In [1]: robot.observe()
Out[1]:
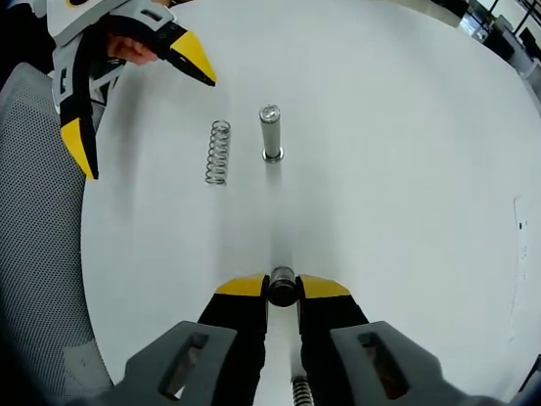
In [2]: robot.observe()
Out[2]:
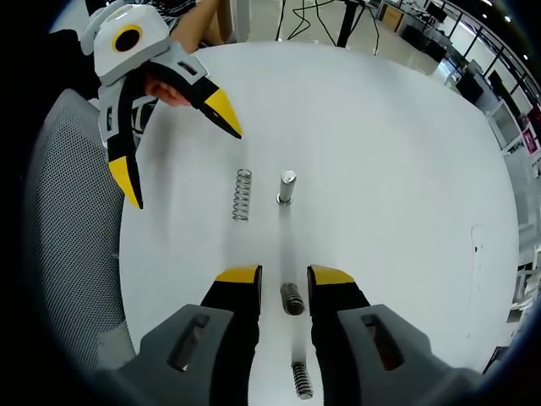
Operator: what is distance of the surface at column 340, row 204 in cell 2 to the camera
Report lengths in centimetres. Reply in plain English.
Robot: The depth of the surface at column 340, row 204 in cell 2 is 19.6 cm.
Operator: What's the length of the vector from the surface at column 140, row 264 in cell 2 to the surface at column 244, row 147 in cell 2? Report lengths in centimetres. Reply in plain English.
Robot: The distance of the surface at column 140, row 264 in cell 2 from the surface at column 244, row 147 in cell 2 is about 19.7 cm.
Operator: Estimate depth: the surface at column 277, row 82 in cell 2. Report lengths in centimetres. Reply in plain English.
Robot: The scene depth at the surface at column 277, row 82 in cell 2 is 26.5 cm.
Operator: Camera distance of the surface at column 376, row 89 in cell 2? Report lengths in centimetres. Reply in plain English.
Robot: Looking through the camera, the surface at column 376, row 89 in cell 2 is about 27.4 cm away.
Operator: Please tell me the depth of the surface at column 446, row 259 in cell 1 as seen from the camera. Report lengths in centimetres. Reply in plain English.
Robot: From the lens, the surface at column 446, row 259 in cell 1 is about 14.5 cm away.
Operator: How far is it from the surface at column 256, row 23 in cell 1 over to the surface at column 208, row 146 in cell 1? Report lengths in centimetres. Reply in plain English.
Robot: Between the surface at column 256, row 23 in cell 1 and the surface at column 208, row 146 in cell 1, the distance is 22.9 cm.
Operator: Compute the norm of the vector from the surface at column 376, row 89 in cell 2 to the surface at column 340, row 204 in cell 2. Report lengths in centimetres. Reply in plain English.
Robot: The actual distance between the surface at column 376, row 89 in cell 2 and the surface at column 340, row 204 in cell 2 is close to 27.1 cm.
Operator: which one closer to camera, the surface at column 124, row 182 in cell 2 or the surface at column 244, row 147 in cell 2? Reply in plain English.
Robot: Comparing how far the surface at column 124, row 182 in cell 2 and the surface at column 244, row 147 in cell 2 are from the camera, the nearer is the surface at column 124, row 182 in cell 2.
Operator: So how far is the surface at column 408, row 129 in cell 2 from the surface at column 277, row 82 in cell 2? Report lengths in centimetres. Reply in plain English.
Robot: The surface at column 277, row 82 in cell 2 lies at a distance from the surface at column 408, row 129 in cell 2 of about 25.3 cm.
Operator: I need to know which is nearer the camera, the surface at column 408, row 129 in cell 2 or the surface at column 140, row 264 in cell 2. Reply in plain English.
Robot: The surface at column 408, row 129 in cell 2 and the surface at column 140, row 264 in cell 2 differ in depth, and the closer of them is the surface at column 140, row 264 in cell 2.
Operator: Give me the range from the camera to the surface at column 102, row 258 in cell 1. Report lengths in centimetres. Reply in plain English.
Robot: From where the picture was taken, the surface at column 102, row 258 in cell 1 is about 14.9 cm away.
